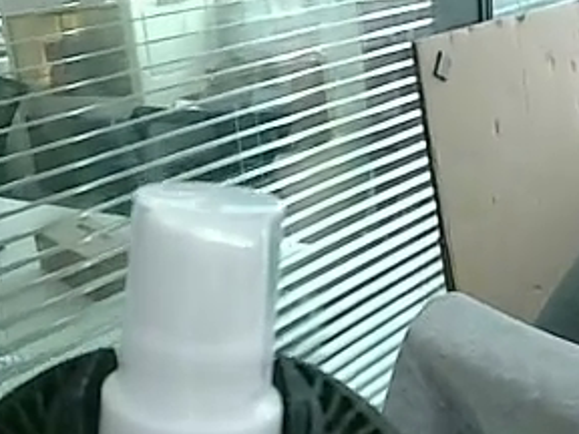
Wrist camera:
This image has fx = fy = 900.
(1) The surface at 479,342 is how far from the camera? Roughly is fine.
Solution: roughly 17 inches
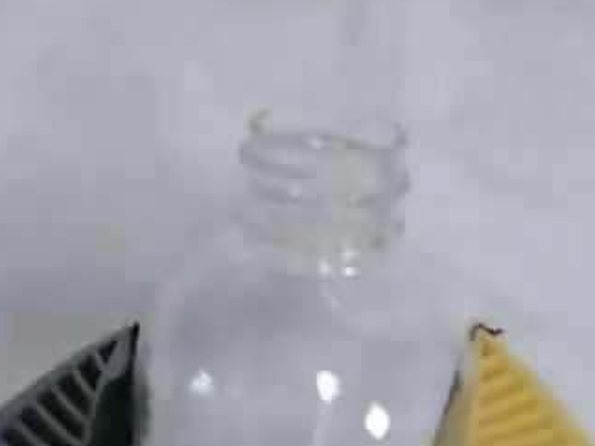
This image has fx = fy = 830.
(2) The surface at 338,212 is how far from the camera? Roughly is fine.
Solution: roughly 5 inches
